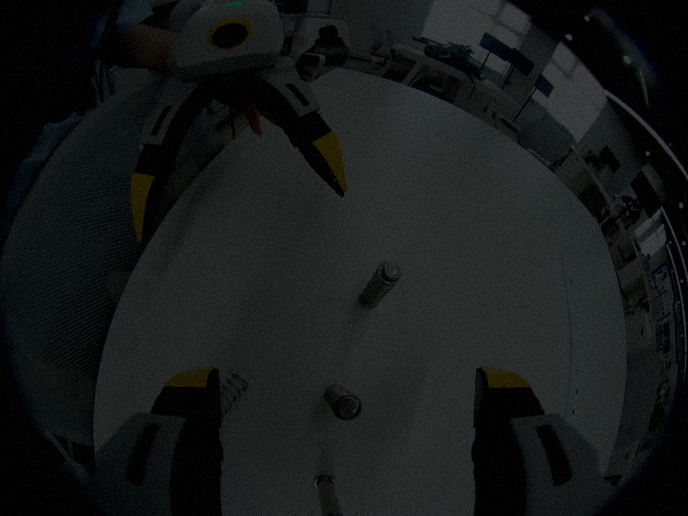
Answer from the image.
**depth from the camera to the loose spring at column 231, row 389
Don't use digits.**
thirteen centimetres

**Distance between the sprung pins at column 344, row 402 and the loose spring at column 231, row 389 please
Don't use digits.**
nine centimetres

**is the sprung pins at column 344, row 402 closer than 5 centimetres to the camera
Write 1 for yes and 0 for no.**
0

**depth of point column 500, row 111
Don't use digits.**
two hundred forty-eight centimetres

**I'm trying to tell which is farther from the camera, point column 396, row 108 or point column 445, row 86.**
point column 445, row 86

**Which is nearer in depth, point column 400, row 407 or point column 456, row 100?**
point column 400, row 407

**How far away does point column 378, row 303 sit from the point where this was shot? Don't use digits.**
eighteen centimetres

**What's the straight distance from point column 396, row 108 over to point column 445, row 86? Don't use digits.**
two hundred ninety-five centimetres

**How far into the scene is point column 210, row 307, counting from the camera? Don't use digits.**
sixteen centimetres

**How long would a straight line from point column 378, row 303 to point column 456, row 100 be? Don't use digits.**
two hundred sixty-one centimetres

